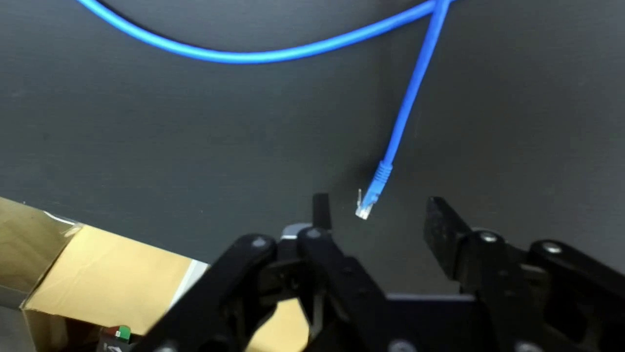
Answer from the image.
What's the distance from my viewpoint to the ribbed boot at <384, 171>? 9.1 in.
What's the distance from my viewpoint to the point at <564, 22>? 6.9 in.
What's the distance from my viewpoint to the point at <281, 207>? 10.5 in.
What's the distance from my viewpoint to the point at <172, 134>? 9.4 in.
